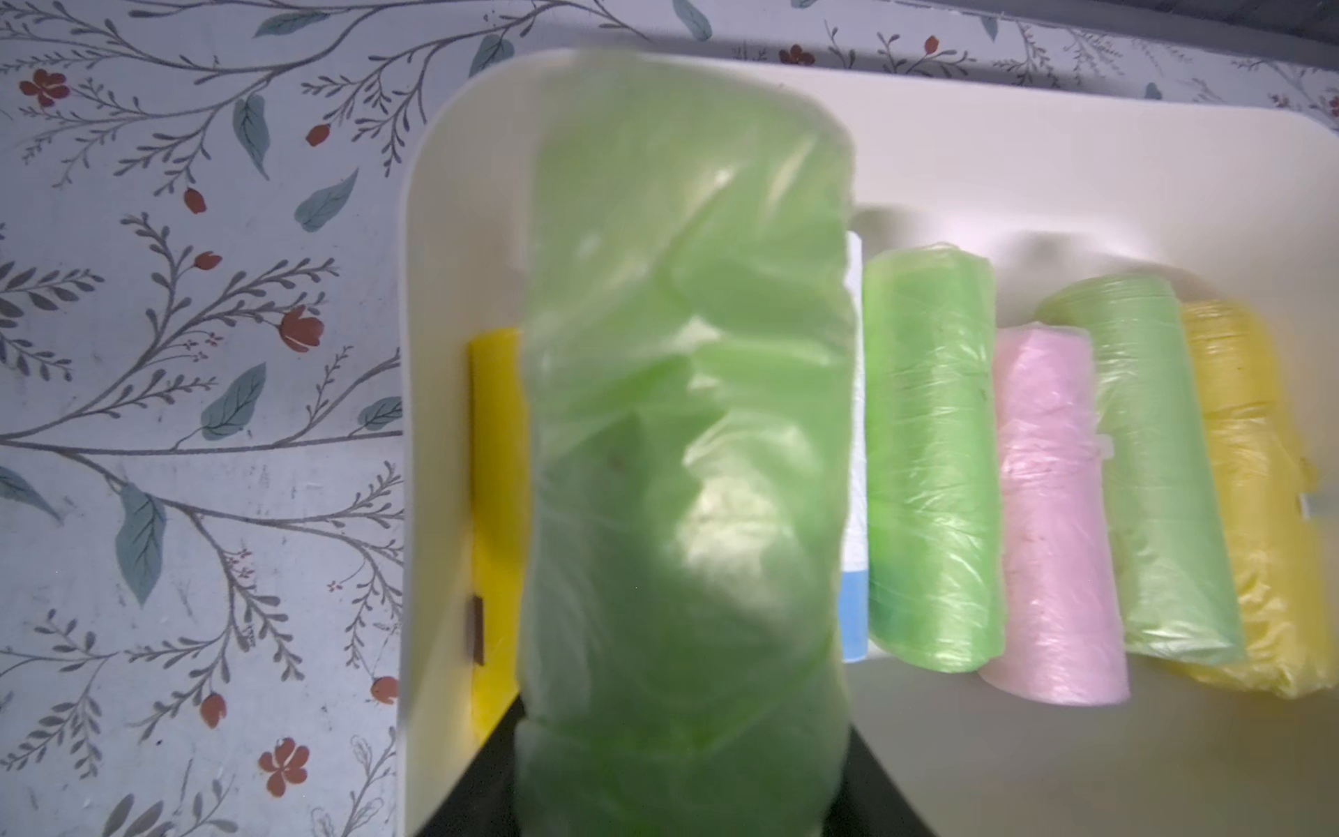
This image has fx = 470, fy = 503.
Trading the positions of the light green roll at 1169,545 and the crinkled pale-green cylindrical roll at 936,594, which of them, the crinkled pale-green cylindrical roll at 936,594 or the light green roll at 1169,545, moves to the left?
the light green roll
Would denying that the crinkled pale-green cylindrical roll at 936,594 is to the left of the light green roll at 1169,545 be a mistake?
yes
